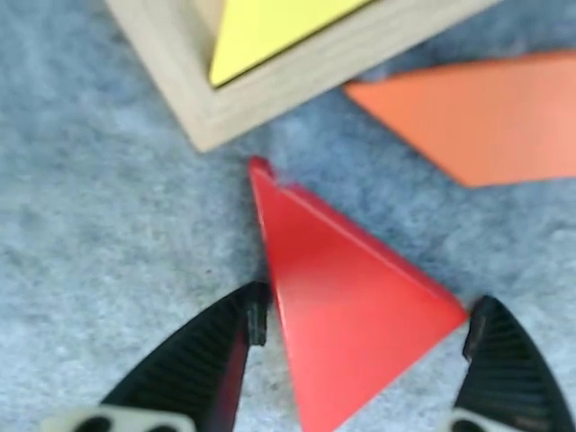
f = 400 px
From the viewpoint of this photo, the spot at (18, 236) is 11.1 centimeters away.
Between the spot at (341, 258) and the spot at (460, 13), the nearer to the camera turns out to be the spot at (460, 13).
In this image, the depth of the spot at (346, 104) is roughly 9.2 centimeters.
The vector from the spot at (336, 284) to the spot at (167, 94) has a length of 5.8 centimeters.
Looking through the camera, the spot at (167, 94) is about 8.4 centimeters away.
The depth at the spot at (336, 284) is 10.1 centimeters.
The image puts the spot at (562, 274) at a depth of 10.9 centimeters.
